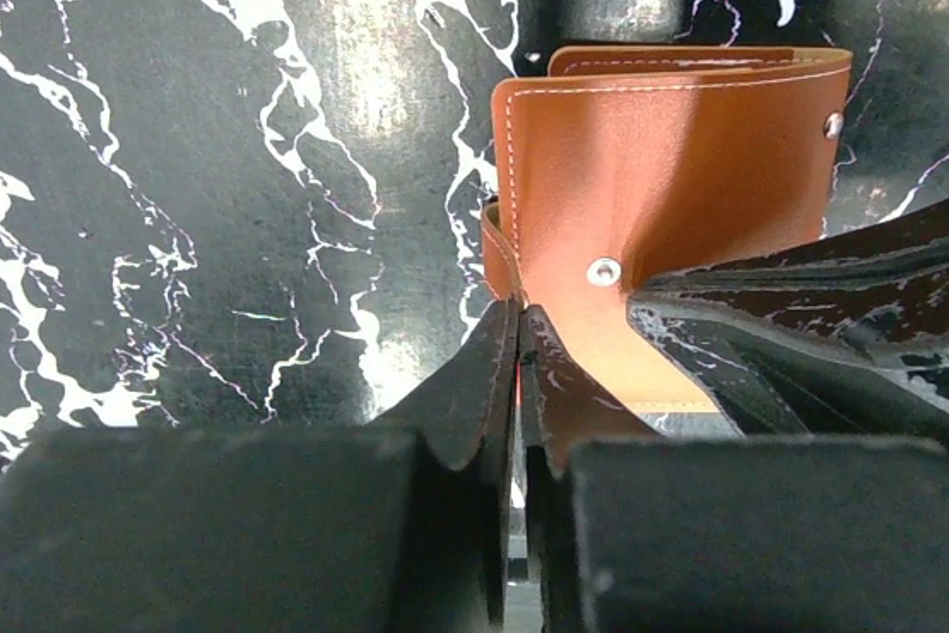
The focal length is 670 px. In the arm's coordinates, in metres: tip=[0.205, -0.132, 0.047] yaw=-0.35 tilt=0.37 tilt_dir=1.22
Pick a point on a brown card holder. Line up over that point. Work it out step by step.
Brown card holder: pixel (650, 161)
Going straight down, the gripper lands at: (518, 262)
Error right in the image ≈ 0.031 m
Error up in the image ≈ 0.027 m
Image right, in the arm's axes = (cos(yaw), sin(yaw)) = (cos(-0.35), sin(-0.35)) = (0.939, -0.343)
Image up, in the arm's axes = (-sin(yaw), cos(yaw)) = (0.343, 0.939)
Move = error right × image right + error up × image up = 0.031 × (0.939, -0.343) + 0.027 × (0.343, 0.939) = (0.038, 0.015) m
Target = tip + move = (0.205, -0.132) + (0.038, 0.015) = (0.243, -0.117) m
Length of the move = √(0.038² + 0.015²) = 0.041 m
Already lined up (within 0.02 m)? 0.041 ≥ 0.02, so no
